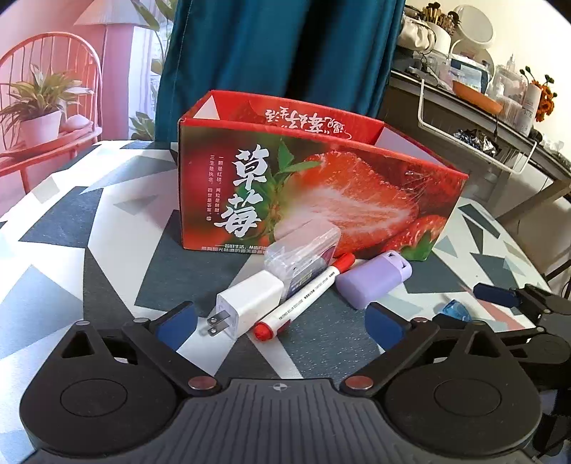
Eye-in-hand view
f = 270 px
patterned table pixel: [107, 250]
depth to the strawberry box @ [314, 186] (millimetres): 228
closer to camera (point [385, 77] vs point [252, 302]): point [252, 302]
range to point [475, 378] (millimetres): 50
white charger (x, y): [246, 303]
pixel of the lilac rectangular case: [375, 280]
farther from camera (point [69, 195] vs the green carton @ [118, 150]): Green carton not visible.
